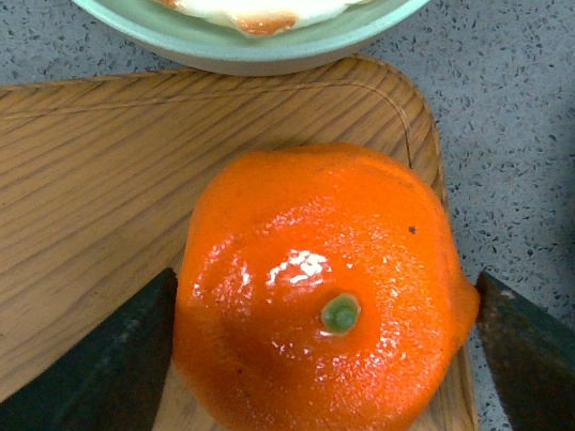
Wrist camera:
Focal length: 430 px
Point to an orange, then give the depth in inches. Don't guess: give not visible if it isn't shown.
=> (324, 299), 3.2 in
